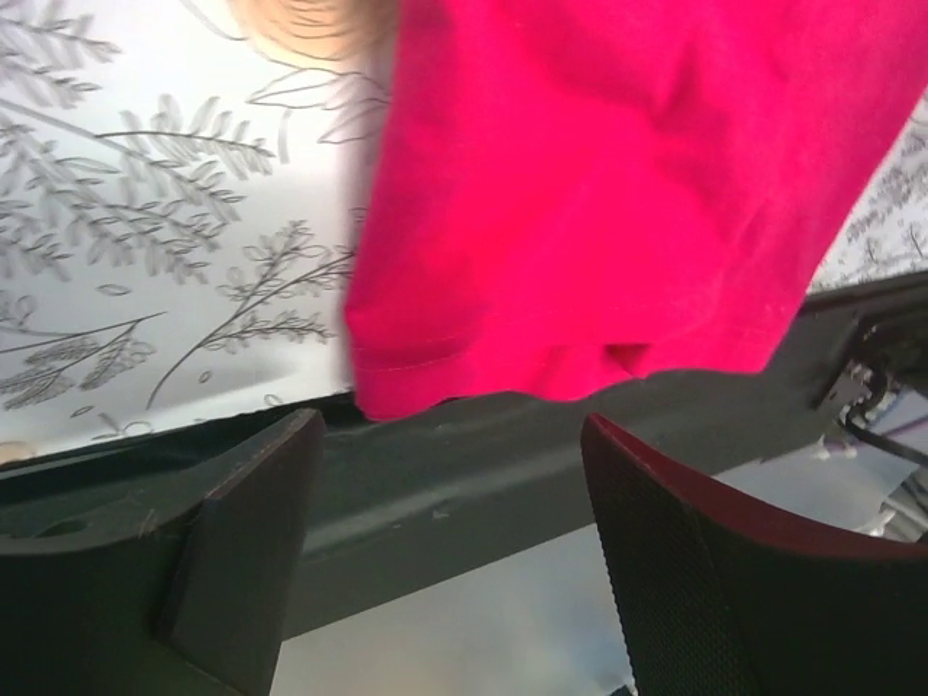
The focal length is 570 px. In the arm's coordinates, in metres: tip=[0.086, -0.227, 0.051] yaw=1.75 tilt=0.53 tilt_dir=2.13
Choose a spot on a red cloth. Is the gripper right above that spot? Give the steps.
Red cloth: at (616, 187)
Spot straight below the gripper: (411, 371)
Gap right in the picture ≈ 0.073 m
Gap up in the picture ≈ 0.039 m
Picture right, in the arm's axes = (cos(yaw), sin(yaw)) = (cos(1.75), sin(1.75)) = (-0.178, 0.984)
Picture up, in the arm's axes = (-sin(yaw), cos(yaw)) = (-0.984, -0.178)
Move = gap right * picture right + gap up * picture up = 0.073 * (-0.178, 0.984) + 0.039 * (-0.984, -0.178) = (-0.051, 0.065) m
New position = tip + move = (0.086, -0.227) + (-0.051, 0.065) = (0.035, -0.162) m
Length of the move = sqrt((-0.051)^2 + 0.065^2) = 0.083 m
Lined up (within 0.02 m)? 0.083 >= 0.02, so no
